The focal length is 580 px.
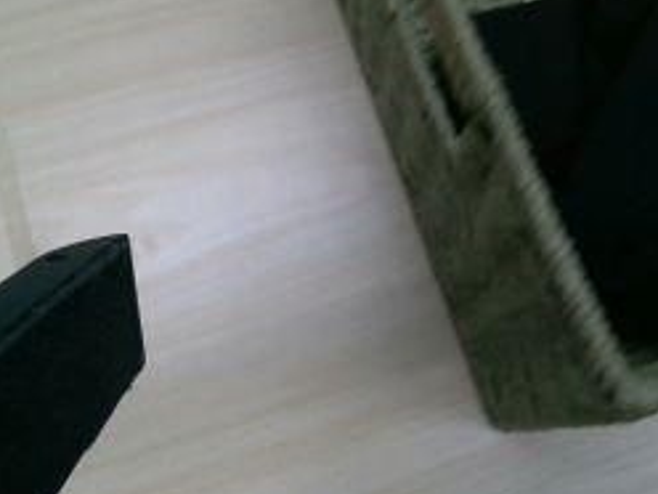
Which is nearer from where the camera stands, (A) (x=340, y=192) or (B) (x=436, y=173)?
(B) (x=436, y=173)

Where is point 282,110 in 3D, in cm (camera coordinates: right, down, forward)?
(-2.2, -6.5, 27.9)

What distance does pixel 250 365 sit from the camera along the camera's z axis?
0.800 ft

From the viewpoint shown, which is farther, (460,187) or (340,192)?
(340,192)

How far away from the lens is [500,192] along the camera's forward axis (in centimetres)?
15.3

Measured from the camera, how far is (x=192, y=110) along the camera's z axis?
28.2 centimetres

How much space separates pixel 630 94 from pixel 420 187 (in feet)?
0.302

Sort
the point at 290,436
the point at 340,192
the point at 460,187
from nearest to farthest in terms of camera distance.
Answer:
the point at 460,187, the point at 290,436, the point at 340,192

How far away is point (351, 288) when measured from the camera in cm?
25.2

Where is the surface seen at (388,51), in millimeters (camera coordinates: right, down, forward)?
(24, -77, 228)

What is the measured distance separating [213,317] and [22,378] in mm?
185

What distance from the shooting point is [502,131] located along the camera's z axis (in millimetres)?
142

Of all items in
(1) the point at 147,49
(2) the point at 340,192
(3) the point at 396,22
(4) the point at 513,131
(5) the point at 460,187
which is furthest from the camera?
(1) the point at 147,49

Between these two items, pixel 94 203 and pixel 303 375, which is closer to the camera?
pixel 303 375

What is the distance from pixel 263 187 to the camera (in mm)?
268

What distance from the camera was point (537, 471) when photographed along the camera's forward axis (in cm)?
22.5

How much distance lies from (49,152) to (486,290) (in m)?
0.210

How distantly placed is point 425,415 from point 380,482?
32 millimetres

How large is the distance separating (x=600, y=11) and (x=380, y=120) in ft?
0.353

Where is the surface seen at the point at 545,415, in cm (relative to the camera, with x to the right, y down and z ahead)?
(6.7, 5.2, 17.2)

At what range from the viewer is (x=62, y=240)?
265 millimetres

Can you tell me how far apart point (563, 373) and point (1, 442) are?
0.128m

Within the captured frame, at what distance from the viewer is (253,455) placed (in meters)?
0.233
